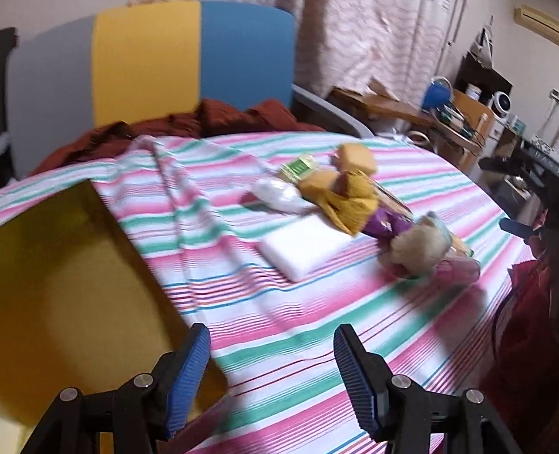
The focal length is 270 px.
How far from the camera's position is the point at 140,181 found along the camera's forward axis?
0.336m

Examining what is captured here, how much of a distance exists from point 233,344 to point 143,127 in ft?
2.591

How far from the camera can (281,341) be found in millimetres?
201

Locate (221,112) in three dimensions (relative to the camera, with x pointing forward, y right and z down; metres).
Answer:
(0.697, -0.158, -0.327)

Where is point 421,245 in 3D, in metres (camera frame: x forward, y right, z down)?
(0.274, 0.161, 0.018)

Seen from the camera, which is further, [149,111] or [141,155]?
[149,111]

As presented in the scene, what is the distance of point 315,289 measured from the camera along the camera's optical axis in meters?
0.252

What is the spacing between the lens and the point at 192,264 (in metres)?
0.244

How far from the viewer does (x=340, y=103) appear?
101.0 centimetres

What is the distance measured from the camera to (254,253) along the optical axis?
0.271 metres

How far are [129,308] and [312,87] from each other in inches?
43.08

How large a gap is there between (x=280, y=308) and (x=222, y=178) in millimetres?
222

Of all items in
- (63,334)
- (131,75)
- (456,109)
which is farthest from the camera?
(456,109)

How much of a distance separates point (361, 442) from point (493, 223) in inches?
22.61

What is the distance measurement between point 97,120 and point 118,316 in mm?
843

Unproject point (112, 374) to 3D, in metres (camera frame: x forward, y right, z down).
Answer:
(0.151, -0.126, 0.107)

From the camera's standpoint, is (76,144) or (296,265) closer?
(296,265)

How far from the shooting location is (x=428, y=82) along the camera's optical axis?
1414 mm

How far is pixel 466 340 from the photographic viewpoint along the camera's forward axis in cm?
22.7

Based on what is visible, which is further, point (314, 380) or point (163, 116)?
point (163, 116)

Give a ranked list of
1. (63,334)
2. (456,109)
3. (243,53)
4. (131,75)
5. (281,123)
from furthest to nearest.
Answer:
(456,109) > (243,53) > (131,75) > (281,123) > (63,334)

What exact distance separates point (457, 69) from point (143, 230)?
2477 mm

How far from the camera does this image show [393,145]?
0.637 metres
